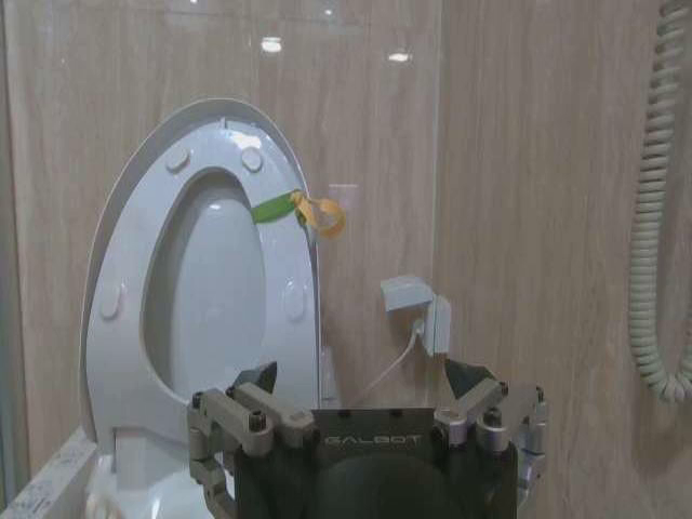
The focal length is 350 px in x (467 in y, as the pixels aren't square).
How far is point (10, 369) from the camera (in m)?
0.923
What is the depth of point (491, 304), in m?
0.646
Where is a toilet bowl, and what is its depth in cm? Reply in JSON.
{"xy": [202, 294], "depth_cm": 65.5}
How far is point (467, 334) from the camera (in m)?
0.754
